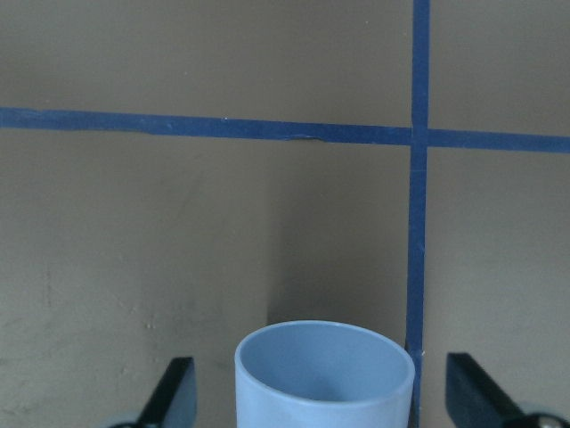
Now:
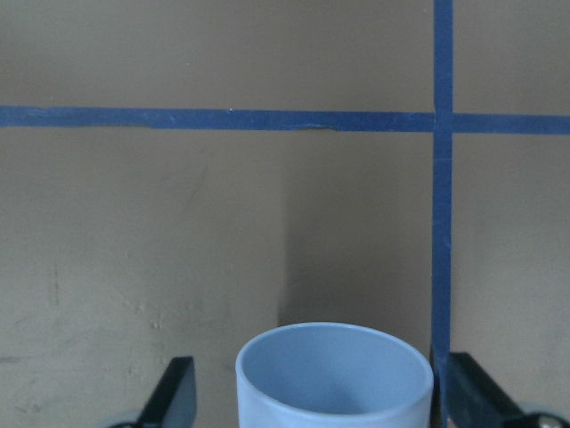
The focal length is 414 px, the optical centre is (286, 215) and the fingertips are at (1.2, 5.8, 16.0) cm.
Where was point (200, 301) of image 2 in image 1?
[193, 302]
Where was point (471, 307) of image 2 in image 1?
[441, 305]
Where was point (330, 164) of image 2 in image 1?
[318, 173]
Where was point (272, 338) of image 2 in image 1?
[266, 334]
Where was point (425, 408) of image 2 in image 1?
[407, 398]
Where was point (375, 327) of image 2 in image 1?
[359, 325]
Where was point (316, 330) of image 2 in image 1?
[306, 327]
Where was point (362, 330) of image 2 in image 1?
[348, 327]
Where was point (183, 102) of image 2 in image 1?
[180, 109]
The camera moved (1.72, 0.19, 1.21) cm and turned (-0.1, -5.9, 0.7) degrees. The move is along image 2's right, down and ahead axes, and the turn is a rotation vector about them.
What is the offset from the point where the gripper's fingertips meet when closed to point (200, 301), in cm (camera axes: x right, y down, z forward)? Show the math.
In image 1: (193, 302)
Lens distortion: small
Corrected for the turn = (193, 302) rotated by (0.1, 5.9, -0.7) degrees = (238, 301)
Disparity in x = 238 - 200 = 38 px
Pixels from centre = 238 - 286 = -48 px
Depth = (focal length · move right - pixels from centre · move ahead) / disparity = (414 · 1.72 - (-48) · 1.21) / 38 = (712.08 - (-58.08)) / 38 = 770.16 / 38 = 20.3 cm
Right of the camera = (x - centre x) · depth / focal length = (200 - 286) · 20.3 / 414 = -4.2 cm
Down from the camera = (y - centre y) · depth / focal length = (301 - 215) · 20.3 / 414 = 4.2 cm
Offset = (right, down, depth) - fingertips = (-4.2, 4.2, 20.3) - (1.2, 5.8, 16.0) = (-5.4, -1.6, 4.3) cm
Between the fingers? no
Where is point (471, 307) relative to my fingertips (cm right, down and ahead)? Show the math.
In image 1: (441, 305)
Lens distortion: small
Corrected for the turn = (441, 305) rotated by (0.1, 5.9, -0.7) degrees = (493, 306)
Disparity in x = 493 - 471 = 22 px
Pixels from centre = 493 - 286 = 207 px
Depth = (focal length · move right - pixels from centre · move ahead) / disparity = (414 · 1.72 - 207 · 1.21) / 22 = (712.08 - 250.47) / 22 = 461.61 / 22 = 21.0 cm
Right of the camera = (x - centre x) · depth / focal length = (471 - 286) · 21.0 / 414 = 9.4 cm
Down from the camera = (y - centre y) · depth / focal length = (307 - 215) · 21.0 / 414 = 4.7 cm
Offset = (right, down, depth) - fingertips = (9.4, 4.7, 21.0) - (1.2, 5.8, 16.0) = (8.2, -1.1, 5.0) cm
Between the fingers? no
